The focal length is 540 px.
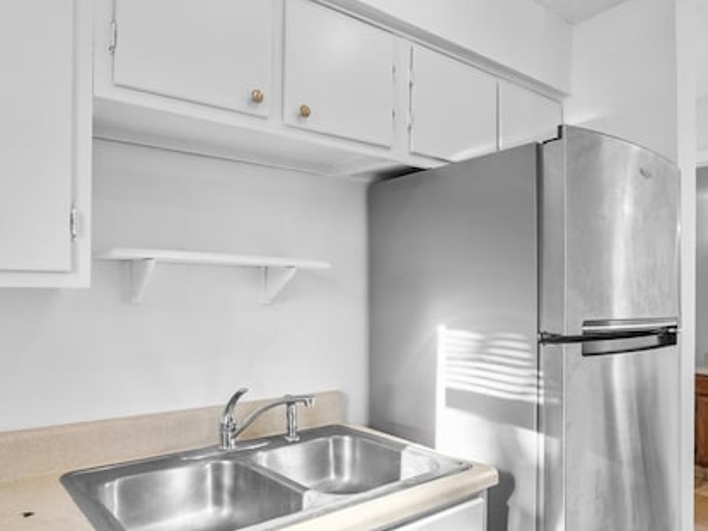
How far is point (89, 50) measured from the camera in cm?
114

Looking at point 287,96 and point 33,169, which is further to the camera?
point 287,96

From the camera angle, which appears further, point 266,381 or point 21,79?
point 266,381

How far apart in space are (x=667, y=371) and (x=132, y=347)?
1.73 meters

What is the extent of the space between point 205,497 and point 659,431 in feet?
4.75

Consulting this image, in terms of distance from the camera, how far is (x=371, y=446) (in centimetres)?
171

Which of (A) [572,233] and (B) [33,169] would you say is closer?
(B) [33,169]

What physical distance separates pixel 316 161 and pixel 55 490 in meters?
1.21

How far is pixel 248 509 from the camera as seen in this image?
54.8 inches

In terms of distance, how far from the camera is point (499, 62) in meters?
2.01

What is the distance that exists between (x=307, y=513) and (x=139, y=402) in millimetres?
665

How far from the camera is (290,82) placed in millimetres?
1462

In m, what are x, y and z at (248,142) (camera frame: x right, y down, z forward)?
(-0.31, -0.35, 1.56)

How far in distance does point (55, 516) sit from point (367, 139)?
4.10 ft

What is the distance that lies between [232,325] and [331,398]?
1.52ft

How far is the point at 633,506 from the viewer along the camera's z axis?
1633 millimetres

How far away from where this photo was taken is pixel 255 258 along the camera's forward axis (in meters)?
1.55

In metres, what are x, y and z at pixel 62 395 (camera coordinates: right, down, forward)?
(-0.78, 0.35, 1.37)

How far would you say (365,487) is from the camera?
169cm

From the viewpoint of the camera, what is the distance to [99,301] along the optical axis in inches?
56.9

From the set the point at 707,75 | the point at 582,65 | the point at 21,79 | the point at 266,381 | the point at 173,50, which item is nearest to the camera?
the point at 21,79

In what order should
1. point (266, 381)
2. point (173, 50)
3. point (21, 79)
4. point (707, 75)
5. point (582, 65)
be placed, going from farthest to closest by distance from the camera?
point (707, 75) > point (582, 65) > point (266, 381) > point (173, 50) > point (21, 79)

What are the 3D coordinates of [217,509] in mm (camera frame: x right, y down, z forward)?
(-378, 674, 1422)
